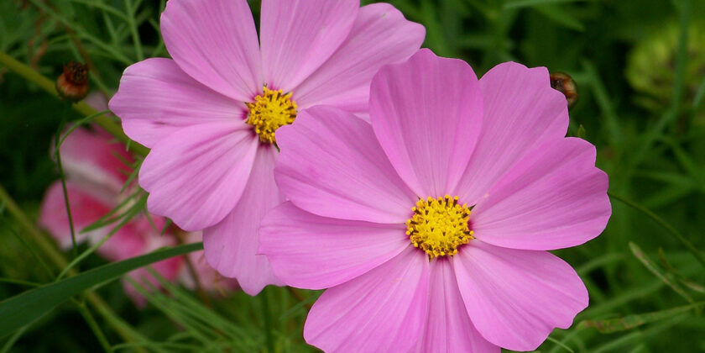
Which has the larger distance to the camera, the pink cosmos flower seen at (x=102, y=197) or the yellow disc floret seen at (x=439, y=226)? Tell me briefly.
the pink cosmos flower
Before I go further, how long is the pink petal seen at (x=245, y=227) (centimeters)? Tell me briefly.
Probably 3.1 cm.
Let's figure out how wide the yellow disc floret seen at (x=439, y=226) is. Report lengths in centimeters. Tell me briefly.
Just about 1.4 cm.
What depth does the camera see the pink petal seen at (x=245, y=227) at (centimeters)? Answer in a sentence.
It's about 24.9 cm away.
